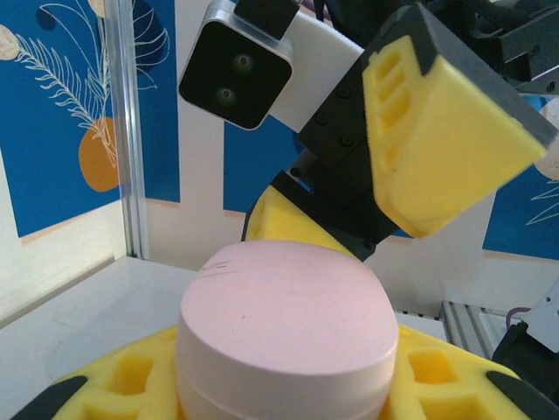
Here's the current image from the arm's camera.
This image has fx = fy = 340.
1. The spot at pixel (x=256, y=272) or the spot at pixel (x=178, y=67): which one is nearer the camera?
The nearer one is the spot at pixel (x=256, y=272).
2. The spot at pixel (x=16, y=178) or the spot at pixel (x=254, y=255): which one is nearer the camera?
The nearer one is the spot at pixel (x=254, y=255).
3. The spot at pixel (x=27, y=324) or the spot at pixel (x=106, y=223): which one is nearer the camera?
The nearer one is the spot at pixel (x=27, y=324).
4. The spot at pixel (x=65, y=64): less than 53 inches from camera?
yes
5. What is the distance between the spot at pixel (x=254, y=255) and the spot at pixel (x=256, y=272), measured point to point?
About 0.3 inches, straight-line.
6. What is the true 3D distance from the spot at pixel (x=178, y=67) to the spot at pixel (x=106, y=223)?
Just about 15.1 inches.
